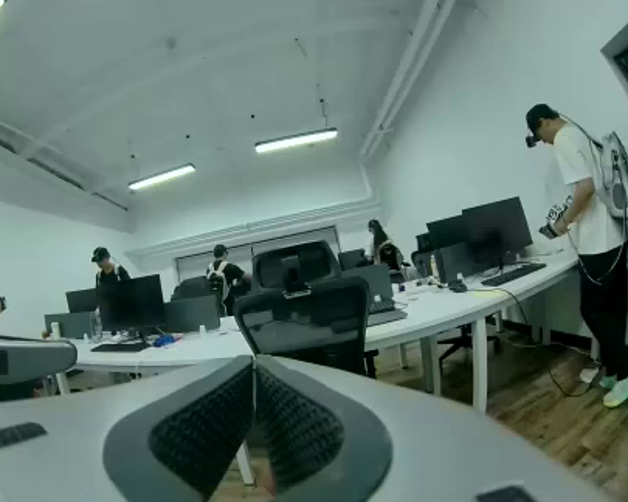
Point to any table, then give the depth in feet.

(x=438, y=307), 4ft

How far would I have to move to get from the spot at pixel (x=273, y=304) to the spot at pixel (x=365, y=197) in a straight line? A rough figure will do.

about 13ft

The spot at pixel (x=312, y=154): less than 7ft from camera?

no

